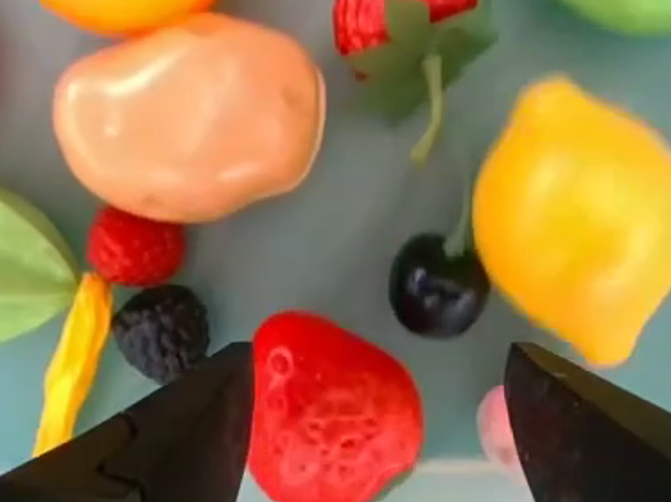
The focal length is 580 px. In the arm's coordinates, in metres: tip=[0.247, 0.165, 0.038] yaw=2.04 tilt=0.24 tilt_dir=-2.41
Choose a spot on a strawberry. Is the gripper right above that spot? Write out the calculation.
Strawberry: pixel (334, 411)
Going straight down, the gripper lands at: (383, 342)
Error right in the picture ≈ -0.011 m
Error up in the picture ≈ -0.011 m
Picture right, in the arm's axes = (cos(yaw), sin(yaw)) = (cos(2.04), sin(2.04)) = (-0.452, 0.892)
Picture up, in the arm's axes = (-sin(yaw), cos(yaw)) = (-0.892, -0.452)
Move = error right × picture right + error up × picture up = -0.011 × (-0.452, 0.892) + (-0.011) × (-0.892, -0.452) = (0.015, -0.005) m
Target = tip + move = (0.247, 0.165) + (0.015, -0.005) = (0.262, 0.160) m
Distance to move = √(0.015² + (-0.005)²) = 0.016 m
Lined up (within 0.02 m)? 0.016 < 0.02, so yes
